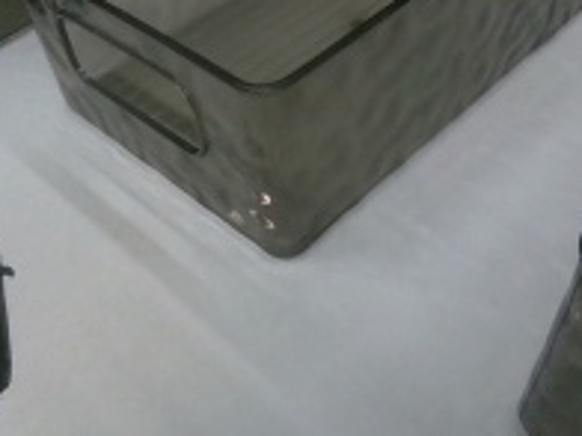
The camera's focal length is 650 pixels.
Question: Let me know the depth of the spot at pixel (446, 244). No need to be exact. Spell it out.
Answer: Twenty-three centimetres

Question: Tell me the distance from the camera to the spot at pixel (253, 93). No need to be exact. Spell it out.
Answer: Seventeen centimetres

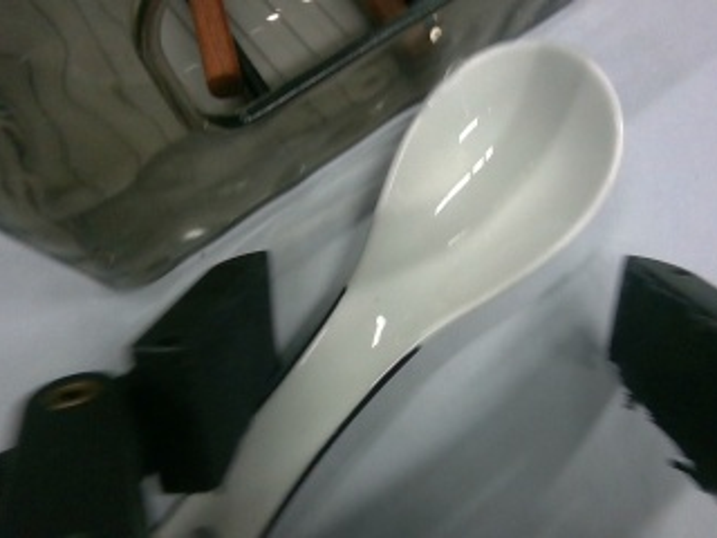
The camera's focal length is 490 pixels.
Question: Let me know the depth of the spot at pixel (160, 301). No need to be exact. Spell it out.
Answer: Eleven centimetres

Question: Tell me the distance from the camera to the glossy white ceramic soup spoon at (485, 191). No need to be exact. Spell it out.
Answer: Ten centimetres

